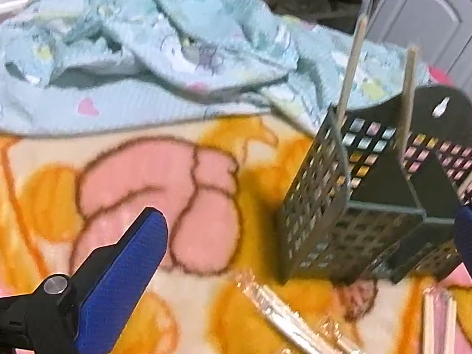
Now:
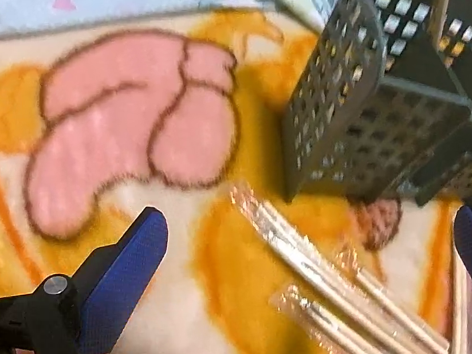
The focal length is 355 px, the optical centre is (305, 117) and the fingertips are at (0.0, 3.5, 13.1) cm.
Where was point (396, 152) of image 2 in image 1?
[367, 247]
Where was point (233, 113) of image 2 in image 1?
[237, 213]
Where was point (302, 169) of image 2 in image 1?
[293, 259]
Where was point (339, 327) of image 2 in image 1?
out of view
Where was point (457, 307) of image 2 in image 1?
out of view
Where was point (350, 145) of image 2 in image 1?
[330, 244]
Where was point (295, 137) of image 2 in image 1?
[287, 234]
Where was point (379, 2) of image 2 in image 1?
[353, 128]
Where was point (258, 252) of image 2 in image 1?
[259, 324]
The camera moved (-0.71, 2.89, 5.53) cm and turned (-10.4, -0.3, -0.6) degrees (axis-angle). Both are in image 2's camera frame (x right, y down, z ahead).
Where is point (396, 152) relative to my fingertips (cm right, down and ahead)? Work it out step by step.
Same point in image 1: (367, 247)
Lens distortion: small
With the camera's turn undone = (367, 247) rotated by (10.4, 0.3, 0.6) degrees = (365, 178)
Shift in x = 365 - 396 = -31 px
Pixels from centre = 365 - 305 = 60 px
Depth = (focal length · move right - pixels from centre · move ahead) / shift = (355 · (-0.71) - 60 · 5.53) / (-31) = (-252.05 - 331.8) / (-31) = -583.85 / (-31) = 18.8 cm
Right of the camera = (x - centre x) · depth / focal length = (396 - 305) · 18.8 / 355 = 4.8 cm
Down from the camera = (y - centre y) · depth / focal length = (152 - 117) · 18.8 / 355 = 1.9 cm
From the fingertips = (right, down, depth) - fingertips = (4.8, 1.9, 18.8) - (0.0, 3.5, 13.1) = (4.8, -1.6, 5.7) cm
Is that point where the fingertips would close? no
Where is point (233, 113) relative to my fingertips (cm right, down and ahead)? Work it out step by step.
Same point in image 1: (237, 213)
Lens distortion: too large to triangulate
Depth ≈ 23.6 cm
Right of the camera = (x - centre x) · depth / focal length = (233 - 305) · 23.6 / 355 = -4.8 cm
Down from the camera = (y - centre y) · depth / focal length = (113 - 117) · 23.6 / 355 = -0.3 cm
From the fingertips = (right, down, depth) - fingertips = (-4.8, -0.3, 23.6) - (0.0, 3.5, 13.1) = (-4.8, -3.8, 10.5) cm
Is that point where the fingertips would close? no
